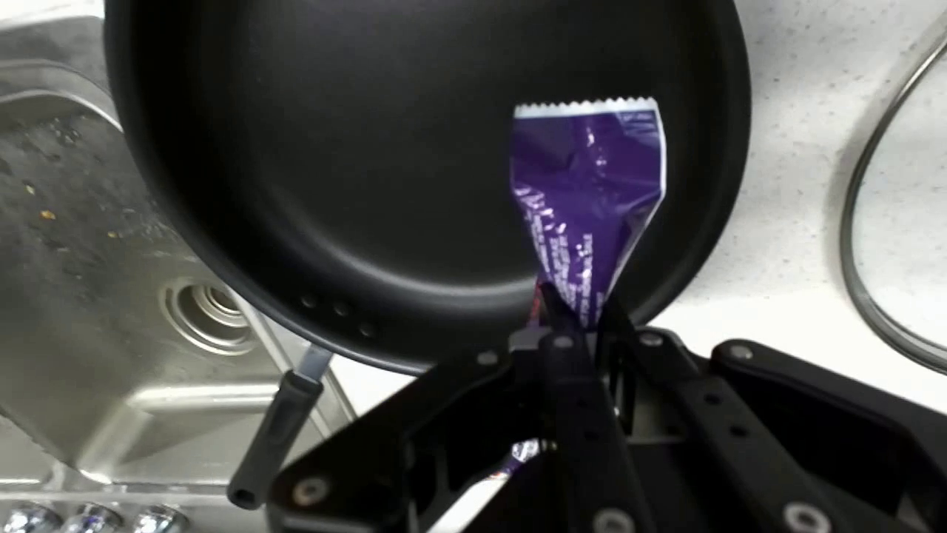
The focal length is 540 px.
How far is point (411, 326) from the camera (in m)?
0.35
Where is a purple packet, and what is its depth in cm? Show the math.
Pixel: (587, 171)
Edge pixels: (585, 101), (592, 331)
Size in pixels = sqrt((592 - 585)**2 + (331 - 101)**2) = 230 px
True size ~ 6.4 cm
Depth = focal length * true size / size in pixels = 540 * 6.4 / 230 = 15.0 cm
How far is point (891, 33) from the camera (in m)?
0.24
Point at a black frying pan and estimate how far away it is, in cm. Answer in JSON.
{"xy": [385, 147], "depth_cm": 30.2}
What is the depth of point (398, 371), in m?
0.33
